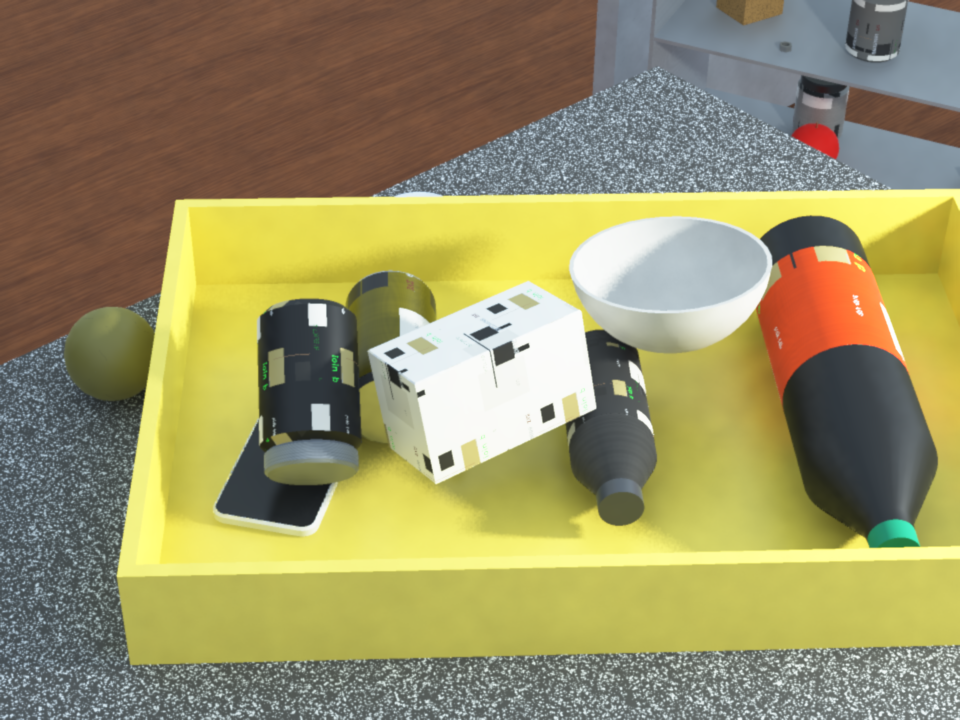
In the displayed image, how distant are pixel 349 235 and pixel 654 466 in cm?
32.4

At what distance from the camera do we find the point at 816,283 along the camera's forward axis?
4.232 feet

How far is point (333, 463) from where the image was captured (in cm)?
118.1

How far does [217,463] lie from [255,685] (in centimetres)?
20.3

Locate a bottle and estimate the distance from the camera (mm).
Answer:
(844,382), 1204 mm

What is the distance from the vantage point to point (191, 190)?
123.44 inches

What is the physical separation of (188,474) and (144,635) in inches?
6.75

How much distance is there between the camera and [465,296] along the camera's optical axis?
55.85 inches

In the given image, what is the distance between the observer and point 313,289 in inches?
56.04

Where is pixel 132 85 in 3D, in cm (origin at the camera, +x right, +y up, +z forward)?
(-64.3, 50.8, 341.2)

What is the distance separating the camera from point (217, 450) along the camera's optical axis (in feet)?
4.178

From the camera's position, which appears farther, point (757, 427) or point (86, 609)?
point (757, 427)

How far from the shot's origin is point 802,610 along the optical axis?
111.7 cm

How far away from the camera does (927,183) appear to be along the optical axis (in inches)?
108.61

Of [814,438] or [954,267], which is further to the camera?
[954,267]

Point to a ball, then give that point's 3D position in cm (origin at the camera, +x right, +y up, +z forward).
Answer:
(109,353), at (-25.6, 0.4, 127.5)

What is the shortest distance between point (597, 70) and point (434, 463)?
192.9 cm

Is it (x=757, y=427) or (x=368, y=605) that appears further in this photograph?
(x=757, y=427)

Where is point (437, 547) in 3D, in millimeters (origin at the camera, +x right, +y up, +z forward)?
(-28, -122, 1201)
